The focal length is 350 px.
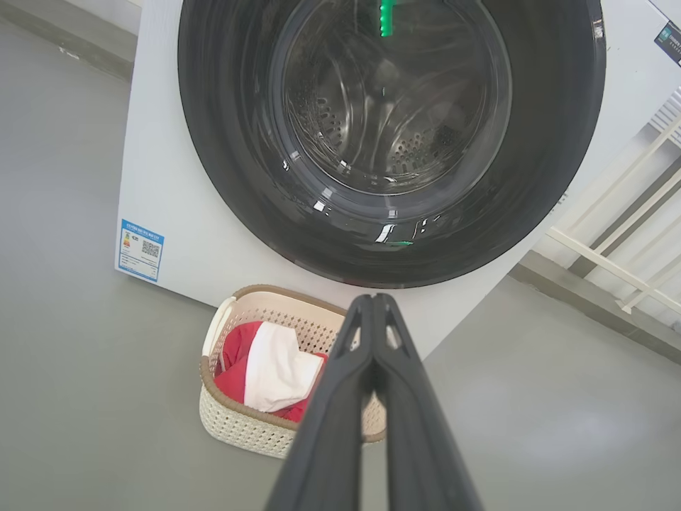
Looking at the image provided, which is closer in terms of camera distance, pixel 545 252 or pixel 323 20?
pixel 323 20

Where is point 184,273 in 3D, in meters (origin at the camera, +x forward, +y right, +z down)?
(0.643, -0.278, 0.034)

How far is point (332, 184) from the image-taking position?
543mm

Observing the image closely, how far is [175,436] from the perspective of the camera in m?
0.51

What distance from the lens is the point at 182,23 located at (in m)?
0.41

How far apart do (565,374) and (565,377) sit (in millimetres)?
19

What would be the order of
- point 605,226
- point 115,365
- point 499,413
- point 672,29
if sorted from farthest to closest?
point 605,226 → point 499,413 → point 115,365 → point 672,29

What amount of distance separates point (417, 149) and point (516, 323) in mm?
983

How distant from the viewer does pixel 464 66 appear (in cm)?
43.1

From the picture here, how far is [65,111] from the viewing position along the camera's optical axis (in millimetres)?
1022

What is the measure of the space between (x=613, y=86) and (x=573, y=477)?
864 millimetres

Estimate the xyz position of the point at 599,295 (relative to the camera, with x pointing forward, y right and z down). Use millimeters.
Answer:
(1686, 1364, 211)

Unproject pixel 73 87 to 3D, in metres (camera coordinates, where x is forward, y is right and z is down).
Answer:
(1.133, -0.824, -0.519)

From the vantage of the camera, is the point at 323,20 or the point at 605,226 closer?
the point at 323,20

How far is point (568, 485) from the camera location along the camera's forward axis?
726mm

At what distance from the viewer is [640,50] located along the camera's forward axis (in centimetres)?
38.1

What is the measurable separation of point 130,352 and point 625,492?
1197mm

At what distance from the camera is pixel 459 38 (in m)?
0.41

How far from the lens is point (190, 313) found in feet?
2.23

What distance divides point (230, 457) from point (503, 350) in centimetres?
87.0

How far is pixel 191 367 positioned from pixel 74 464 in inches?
7.65

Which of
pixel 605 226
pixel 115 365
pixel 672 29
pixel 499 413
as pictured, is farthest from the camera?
pixel 605 226

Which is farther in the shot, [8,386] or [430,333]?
[430,333]
